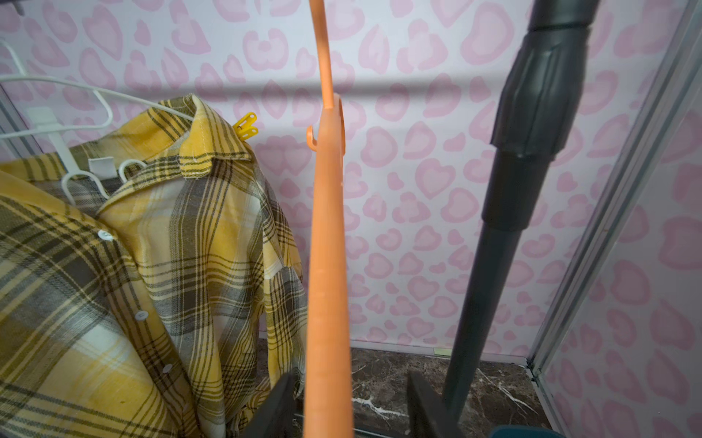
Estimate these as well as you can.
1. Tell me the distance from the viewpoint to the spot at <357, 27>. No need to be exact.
~389 millimetres.
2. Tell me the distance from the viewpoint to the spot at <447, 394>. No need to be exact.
~68 millimetres.
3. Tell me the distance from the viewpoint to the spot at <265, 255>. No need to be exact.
~381 millimetres.
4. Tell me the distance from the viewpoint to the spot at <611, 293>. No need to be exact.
~449 millimetres.
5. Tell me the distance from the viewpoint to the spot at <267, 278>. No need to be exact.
~388 millimetres.
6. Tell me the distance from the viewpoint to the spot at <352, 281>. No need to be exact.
~627 millimetres.
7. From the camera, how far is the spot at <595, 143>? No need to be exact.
~402 millimetres.
